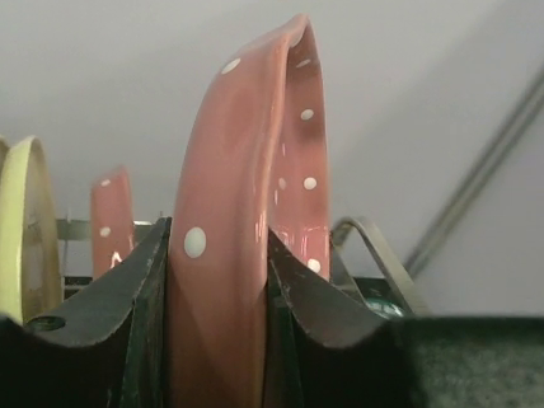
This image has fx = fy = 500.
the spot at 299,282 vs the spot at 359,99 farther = spot at 359,99
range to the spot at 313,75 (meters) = 0.233
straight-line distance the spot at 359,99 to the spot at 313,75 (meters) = 0.554
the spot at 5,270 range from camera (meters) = 0.238
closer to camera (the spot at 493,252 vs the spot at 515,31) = spot at 515,31
